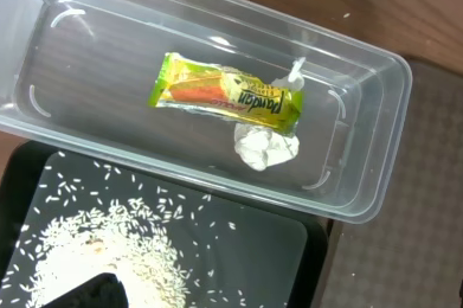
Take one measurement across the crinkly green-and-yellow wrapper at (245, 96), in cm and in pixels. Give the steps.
Physical size ≈ 13.2 cm
Opposite edges: (158, 78), (301, 108)
Size in the image = √((301 − 158)² + (108 − 78)²) = 146 px
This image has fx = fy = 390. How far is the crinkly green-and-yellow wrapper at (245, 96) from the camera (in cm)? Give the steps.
Depth = focal length × physical size ÷ size in the image = 390 × 13.2 ÷ 146 = 35.3 cm
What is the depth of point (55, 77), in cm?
34.5
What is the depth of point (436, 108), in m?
0.410
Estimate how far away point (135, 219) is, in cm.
35.2
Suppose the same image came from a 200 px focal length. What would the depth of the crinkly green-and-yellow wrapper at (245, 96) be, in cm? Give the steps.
Depth = focal length × physical size ÷ size in the image = 200 × 13.2 ÷ 146 = 18.1 cm
